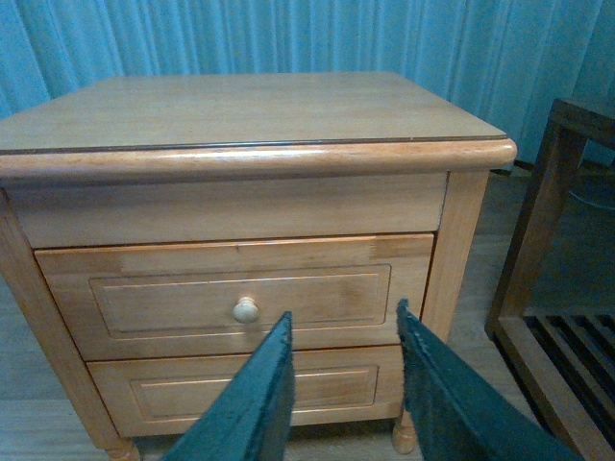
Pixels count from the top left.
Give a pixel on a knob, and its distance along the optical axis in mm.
247,310, 377 mm
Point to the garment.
The camera can't see the garment from here.
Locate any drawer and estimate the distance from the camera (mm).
241,292, 382 mm
